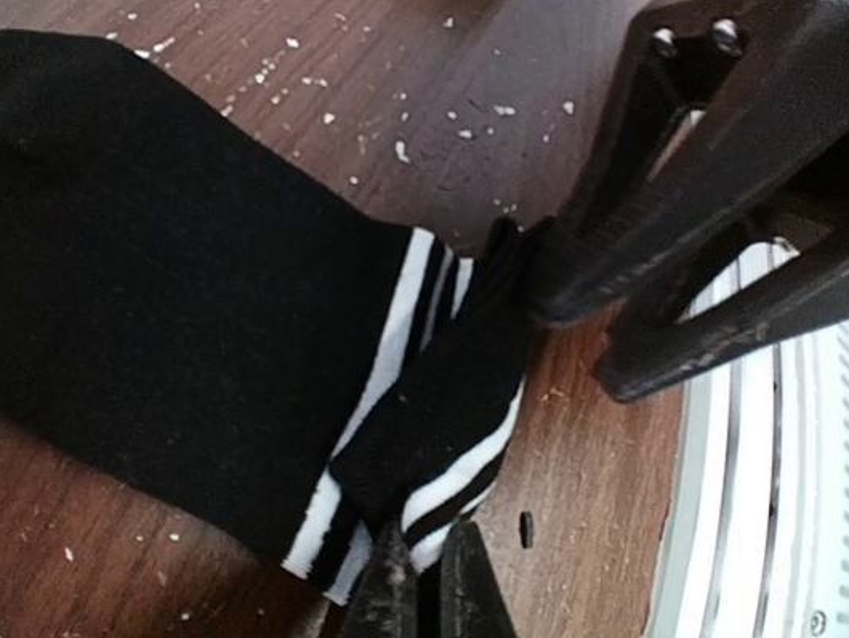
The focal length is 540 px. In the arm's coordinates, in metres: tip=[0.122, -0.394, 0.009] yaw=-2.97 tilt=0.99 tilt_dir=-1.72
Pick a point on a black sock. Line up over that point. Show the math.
Black sock: at (117, 268)
Going straight down, the gripper lands at: (428, 543)
Offset right in the picture ≈ -0.065 m
Offset up in the picture ≈ 0.046 m
Picture right, in the arm's axes = (cos(yaw), sin(yaw)) = (cos(-2.97), sin(-2.97)) = (-0.985, -0.171)
Picture up, in the arm's axes = (-sin(yaw), cos(yaw)) = (0.171, -0.985)
Move = offset right · picture right + offset up · picture up = -0.065 · (-0.985, -0.171) + 0.046 · (0.171, -0.985) = (0.072, -0.034) m
New position = tip + move = (0.122, -0.394) + (0.072, -0.034) = (0.194, -0.428) m
Distance to move = √(0.072² + (-0.034)²) = 0.080 m
Lined up already (within 0.02 m)? 0.080 ≥ 0.02, so no
